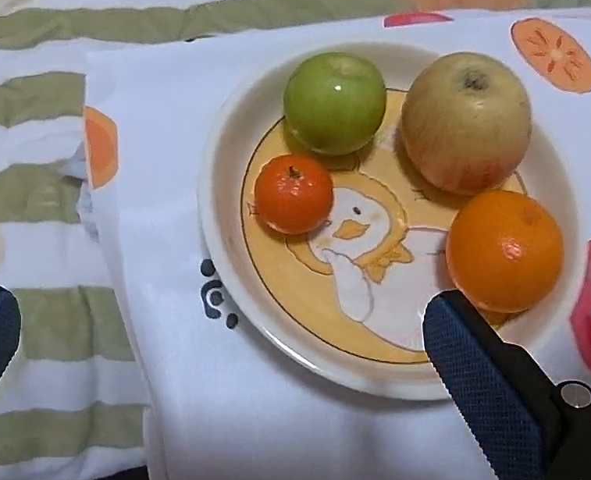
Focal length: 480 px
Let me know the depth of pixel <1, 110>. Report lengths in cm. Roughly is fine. Close to 47 centimetres.
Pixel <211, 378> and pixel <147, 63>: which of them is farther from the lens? Pixel <147, 63> is the more distant one.
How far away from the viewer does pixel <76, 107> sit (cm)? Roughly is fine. It's 49 centimetres away.
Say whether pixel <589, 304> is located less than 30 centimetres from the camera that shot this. Yes.
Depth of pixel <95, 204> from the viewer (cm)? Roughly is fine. Its depth is about 23 centimetres.
